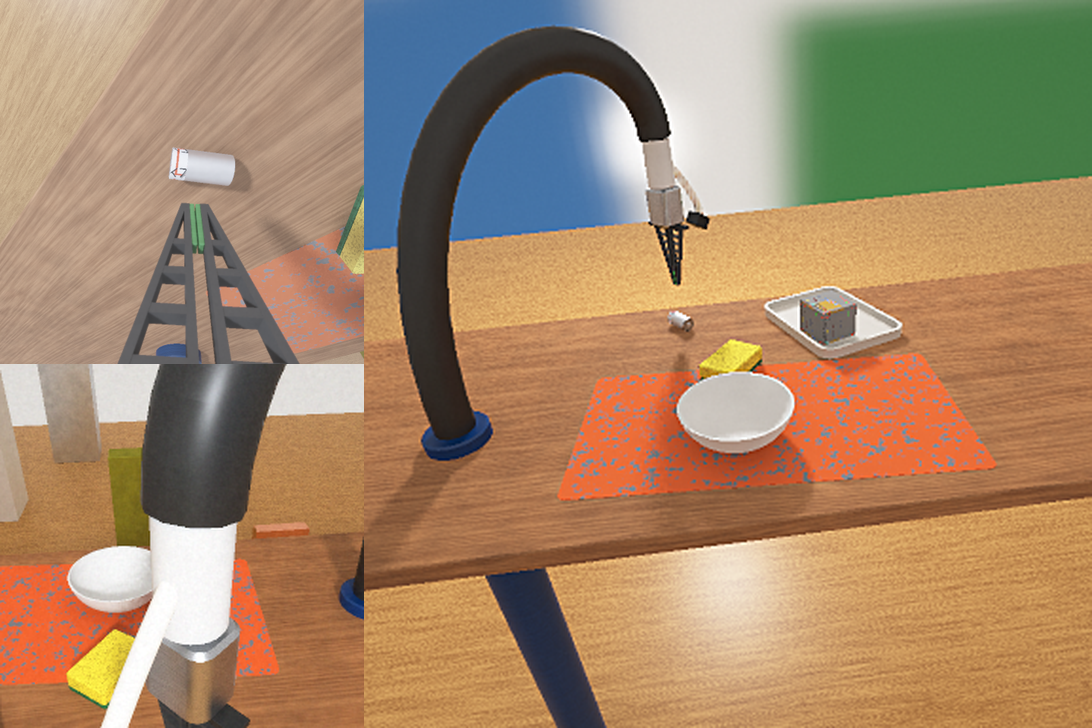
Q: Could you check if the battery at (201,167) is closer to the camera than 0.08 m? Format: JSON
A: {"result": false}
Q: If you measured straight from the battery at (201,167) to the point at (32,27) with a ruler, what would you get? (in metres) Format: JSON
A: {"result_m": 1.133}
Q: I'd like the distance from the camera to the point at (230,55). (in metres) Format: JSON
A: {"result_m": 0.144}
Q: camera to the point at (14,87) distance pls
(in metres) Format: JSON
A: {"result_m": 0.957}
Q: Does the point at (142,259) or the point at (224,205) sit farther from the camera? Format: JSON
A: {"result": "point at (142,259)"}
